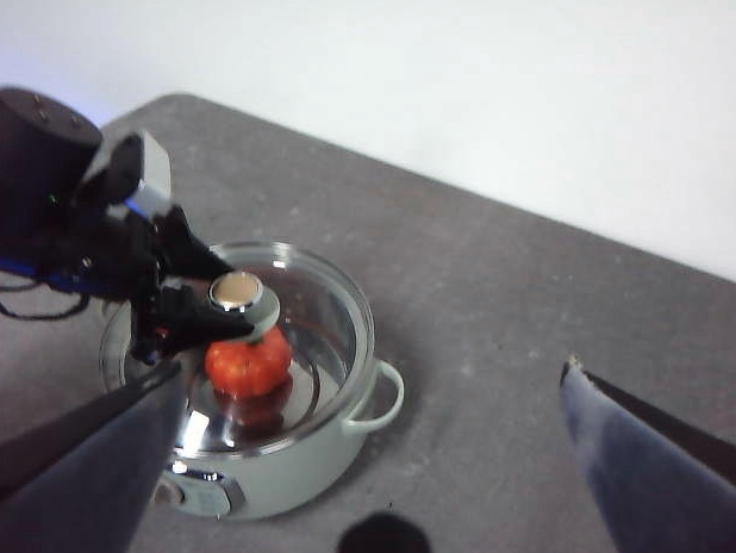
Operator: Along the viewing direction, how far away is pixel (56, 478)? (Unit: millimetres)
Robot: 83 mm
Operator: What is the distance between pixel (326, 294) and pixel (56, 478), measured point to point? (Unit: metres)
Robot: 0.466 m
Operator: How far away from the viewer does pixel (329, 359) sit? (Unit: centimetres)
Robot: 57.5 cm
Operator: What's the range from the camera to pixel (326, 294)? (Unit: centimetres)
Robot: 54.9 cm
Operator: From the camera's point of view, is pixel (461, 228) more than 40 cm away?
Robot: yes
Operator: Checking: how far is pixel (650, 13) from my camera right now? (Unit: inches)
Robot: 24.3 in
